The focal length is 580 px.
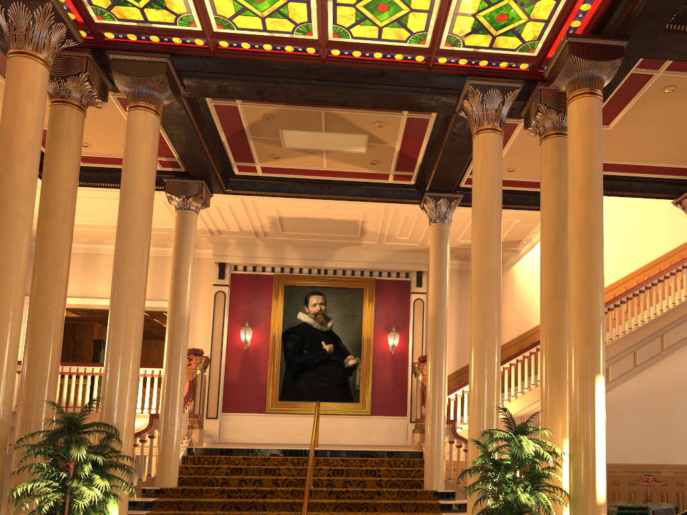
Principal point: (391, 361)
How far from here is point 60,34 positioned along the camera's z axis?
5.79m

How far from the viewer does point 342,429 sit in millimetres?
14218

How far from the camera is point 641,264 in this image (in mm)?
15699

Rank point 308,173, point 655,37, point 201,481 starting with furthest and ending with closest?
1. point 308,173
2. point 201,481
3. point 655,37

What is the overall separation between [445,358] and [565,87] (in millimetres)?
4600

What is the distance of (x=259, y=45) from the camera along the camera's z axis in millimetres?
6611

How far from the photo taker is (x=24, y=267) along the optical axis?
215 inches

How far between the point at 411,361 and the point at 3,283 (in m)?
10.1

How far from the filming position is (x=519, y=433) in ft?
18.8

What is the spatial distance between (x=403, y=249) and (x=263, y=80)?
7.69m

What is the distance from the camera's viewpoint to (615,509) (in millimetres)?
8440

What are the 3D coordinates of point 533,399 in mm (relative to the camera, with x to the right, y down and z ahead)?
(2745, 732, 11055)

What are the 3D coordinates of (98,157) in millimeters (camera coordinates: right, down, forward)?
(-4767, -3319, 9479)

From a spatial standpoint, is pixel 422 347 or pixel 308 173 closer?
pixel 308 173

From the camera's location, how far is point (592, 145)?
594cm

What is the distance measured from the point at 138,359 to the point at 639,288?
9.37 meters

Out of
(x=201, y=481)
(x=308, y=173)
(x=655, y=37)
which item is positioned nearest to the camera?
(x=655, y=37)

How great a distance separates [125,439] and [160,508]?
3001mm

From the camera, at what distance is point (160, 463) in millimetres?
9064

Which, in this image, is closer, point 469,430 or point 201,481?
point 469,430

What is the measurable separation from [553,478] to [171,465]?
5.87 m

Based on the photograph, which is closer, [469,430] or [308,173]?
[469,430]

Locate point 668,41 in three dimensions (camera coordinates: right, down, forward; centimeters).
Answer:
(282, -329, 599)
